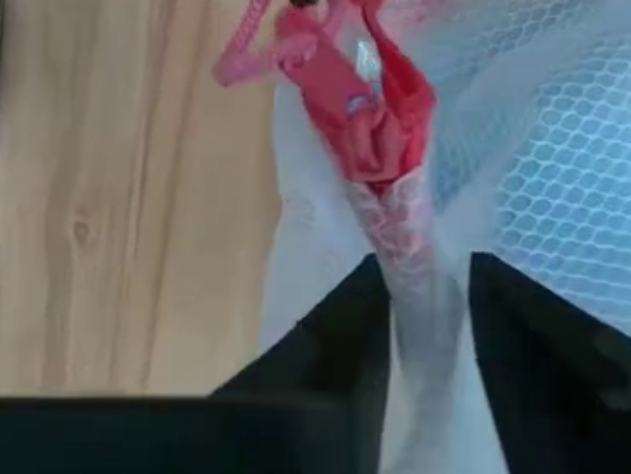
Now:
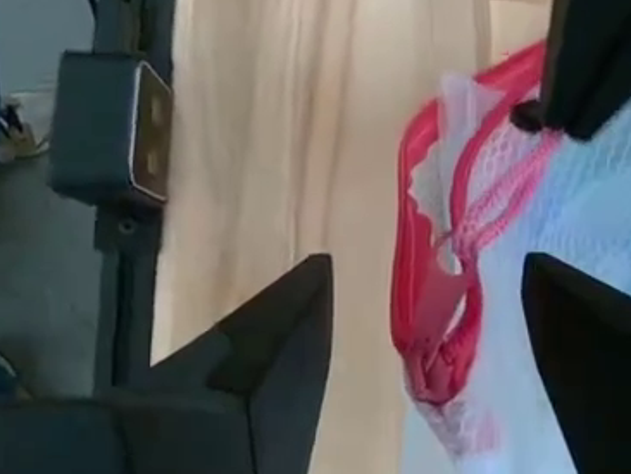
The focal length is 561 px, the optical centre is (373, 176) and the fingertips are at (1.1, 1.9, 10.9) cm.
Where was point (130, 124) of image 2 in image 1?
out of view
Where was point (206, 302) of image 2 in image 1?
[39, 219]
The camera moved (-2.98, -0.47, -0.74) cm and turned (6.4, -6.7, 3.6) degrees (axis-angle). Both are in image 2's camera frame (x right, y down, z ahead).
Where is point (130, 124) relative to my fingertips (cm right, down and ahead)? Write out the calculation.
Match in image 1: out of view, so can't triangulate
Estimated depth ~ 17.6 cm
Right of the camera = (x - centre x) * depth / focal length = (130 - 373) * 17.6 / 561 = -7.6 cm
Down from the camera = (y - centre y) * depth / focal length = (124 - 176) * 17.6 / 561 = -1.6 cm
Offset = (right, down, depth) - fingertips = (-7.6, -1.6, 17.6) - (1.1, 1.9, 10.9) = (-8.7, -3.5, 6.7) cm
Would closing now pinch that exact spot? no
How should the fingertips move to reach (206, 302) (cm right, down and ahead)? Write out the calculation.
Match in image 1: (39, 219)
Lens distortion: small
Without the rotation = (39, 219) rotated by (-6.4, 6.7, -3.6) degrees = (123, 297)
Disparity in x = 123 - 206 = -83 px
Pixels from centre = 123 - 373 = -250 px
Depth = (focal length * move right - pixels from centre * move ahead) / disparity = (561 * (-2.98) - (-250) * (-0.74)) / (-83) = (-1671.78 - 185) / (-83) = -1856.78 / (-83) = 22.4 cm
Right of the camera = (x - centre x) * depth / focal length = (206 - 373) * 22.4 / 561 = -6.7 cm
Down from the camera = (y - centre y) * depth / focal length = (302 - 176) * 22.4 / 561 = 5.0 cm
Offset = (right, down, depth) - fingertips = (-6.7, 5.0, 22.4) - (1.1, 1.9, 10.9) = (-7.8, 3.1, 11.5) cm
Would closing now pinch that exact spot? no
